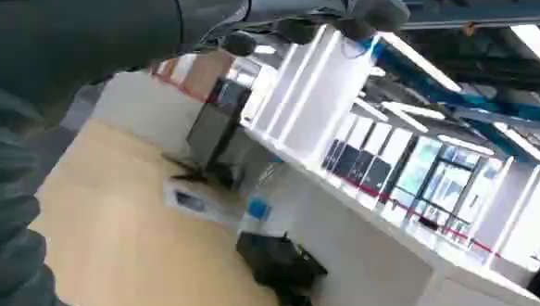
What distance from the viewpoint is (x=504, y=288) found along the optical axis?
1.484ft

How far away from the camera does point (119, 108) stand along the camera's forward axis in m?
1.65

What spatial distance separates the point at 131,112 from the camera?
166.2 centimetres

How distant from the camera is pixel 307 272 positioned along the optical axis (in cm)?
83.6
